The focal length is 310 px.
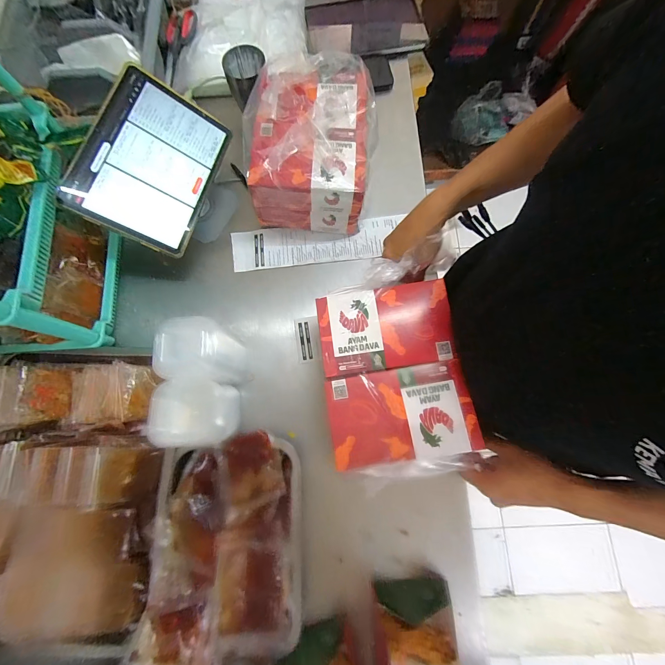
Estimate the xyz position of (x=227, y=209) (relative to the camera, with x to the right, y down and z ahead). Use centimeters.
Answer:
(-20.5, -24.0, 59.5)

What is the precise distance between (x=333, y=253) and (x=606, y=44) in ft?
5.845

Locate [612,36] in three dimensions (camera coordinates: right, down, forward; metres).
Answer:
(1.193, -1.260, 1.305)

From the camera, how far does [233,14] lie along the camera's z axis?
64.4 centimetres

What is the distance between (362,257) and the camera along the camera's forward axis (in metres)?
0.553

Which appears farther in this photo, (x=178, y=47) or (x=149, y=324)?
(x=178, y=47)

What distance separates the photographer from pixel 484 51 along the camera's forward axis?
157.9cm

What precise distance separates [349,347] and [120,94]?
52.4 centimetres

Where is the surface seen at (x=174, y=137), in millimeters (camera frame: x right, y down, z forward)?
(-260, -321, 502)

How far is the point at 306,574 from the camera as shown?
47.6 centimetres

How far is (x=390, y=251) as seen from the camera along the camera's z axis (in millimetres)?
430

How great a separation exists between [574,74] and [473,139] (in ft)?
1.683

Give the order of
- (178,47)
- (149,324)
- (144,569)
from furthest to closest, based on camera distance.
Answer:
(178,47), (149,324), (144,569)

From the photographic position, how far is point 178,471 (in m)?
0.407

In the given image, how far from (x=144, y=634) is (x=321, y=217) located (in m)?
0.600

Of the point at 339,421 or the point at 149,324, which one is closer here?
the point at 339,421

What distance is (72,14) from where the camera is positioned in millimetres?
606

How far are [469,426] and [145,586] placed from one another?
0.475m

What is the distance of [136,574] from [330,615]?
0.276 m

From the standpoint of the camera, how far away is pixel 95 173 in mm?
448

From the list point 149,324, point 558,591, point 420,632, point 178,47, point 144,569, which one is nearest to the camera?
point 420,632

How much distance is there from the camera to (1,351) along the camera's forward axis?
0.465m

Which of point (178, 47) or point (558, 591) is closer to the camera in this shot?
point (178, 47)
